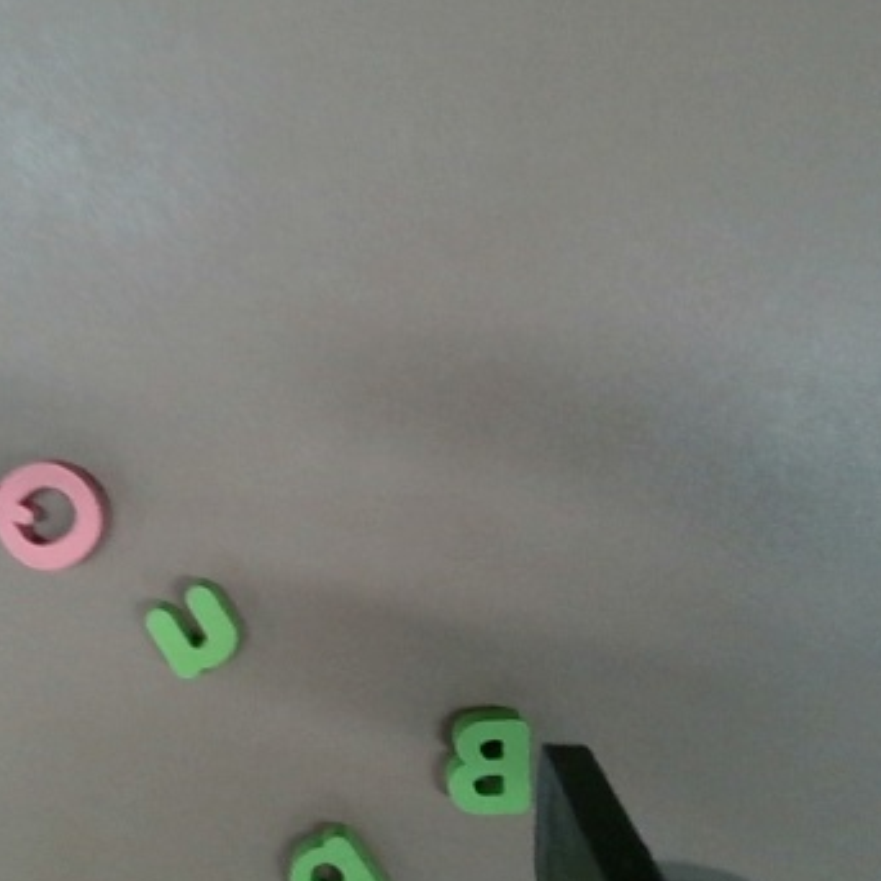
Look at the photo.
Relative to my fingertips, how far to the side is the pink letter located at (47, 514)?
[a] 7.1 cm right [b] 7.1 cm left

[b]

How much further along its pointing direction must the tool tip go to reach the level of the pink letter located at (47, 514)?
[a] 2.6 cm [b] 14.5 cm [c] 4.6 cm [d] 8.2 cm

[b]

